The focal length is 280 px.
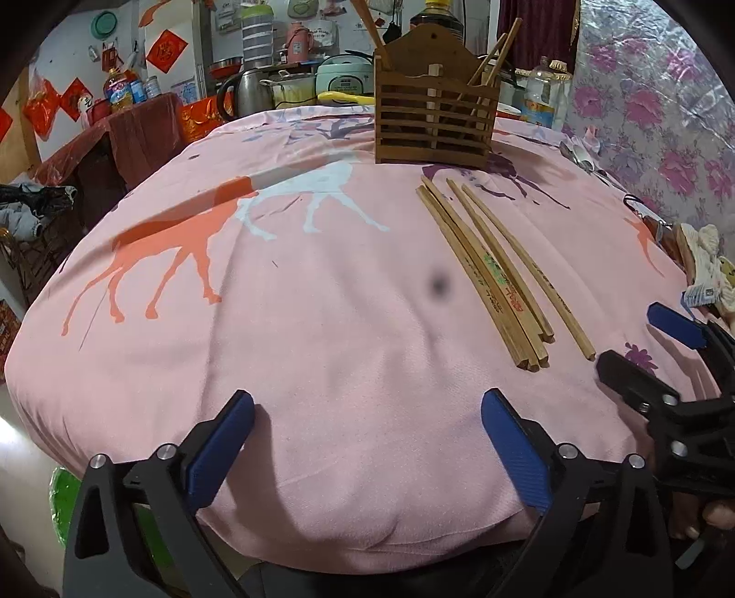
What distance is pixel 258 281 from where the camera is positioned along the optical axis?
16.6 centimetres

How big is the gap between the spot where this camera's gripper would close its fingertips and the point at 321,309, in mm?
49

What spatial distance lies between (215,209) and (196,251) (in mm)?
69

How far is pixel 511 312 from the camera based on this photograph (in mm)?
149

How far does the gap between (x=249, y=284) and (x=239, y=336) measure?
0.04 m

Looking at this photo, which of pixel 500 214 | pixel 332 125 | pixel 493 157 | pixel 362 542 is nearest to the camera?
pixel 362 542

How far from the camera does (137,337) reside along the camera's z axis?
0.436 feet

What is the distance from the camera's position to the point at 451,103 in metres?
0.25

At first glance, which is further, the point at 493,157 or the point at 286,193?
the point at 493,157

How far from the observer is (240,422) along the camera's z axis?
95 millimetres

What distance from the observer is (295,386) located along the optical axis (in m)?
0.12

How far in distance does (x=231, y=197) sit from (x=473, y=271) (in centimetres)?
23.7

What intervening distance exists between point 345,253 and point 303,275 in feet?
0.11

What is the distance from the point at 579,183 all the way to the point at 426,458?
1.542 ft

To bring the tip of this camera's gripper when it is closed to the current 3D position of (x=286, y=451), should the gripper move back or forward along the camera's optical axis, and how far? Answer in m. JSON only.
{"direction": "back", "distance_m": 0.031}

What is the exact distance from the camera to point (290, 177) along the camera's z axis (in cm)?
27.3

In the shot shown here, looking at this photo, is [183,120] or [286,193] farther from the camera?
[183,120]

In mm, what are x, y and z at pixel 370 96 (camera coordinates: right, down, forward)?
(5, -618, 635)

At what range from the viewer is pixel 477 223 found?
215mm

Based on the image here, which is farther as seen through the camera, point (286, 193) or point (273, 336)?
point (286, 193)

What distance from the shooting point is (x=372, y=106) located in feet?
1.89

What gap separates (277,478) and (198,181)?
1.196 feet

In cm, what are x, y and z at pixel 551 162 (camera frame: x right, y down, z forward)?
(32.9, -27.1, 37.6)

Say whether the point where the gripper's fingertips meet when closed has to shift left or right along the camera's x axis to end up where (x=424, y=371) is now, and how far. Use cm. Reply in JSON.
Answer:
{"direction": "right", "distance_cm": 2.6}

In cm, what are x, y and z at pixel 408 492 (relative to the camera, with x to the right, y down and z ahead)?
(1.5, 6.7, 9.0)

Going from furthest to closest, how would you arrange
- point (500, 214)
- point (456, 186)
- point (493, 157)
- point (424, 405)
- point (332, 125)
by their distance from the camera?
1. point (332, 125)
2. point (493, 157)
3. point (456, 186)
4. point (500, 214)
5. point (424, 405)

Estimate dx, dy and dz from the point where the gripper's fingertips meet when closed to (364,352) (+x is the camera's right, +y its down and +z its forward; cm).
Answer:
(-0.2, -1.6, 0.3)
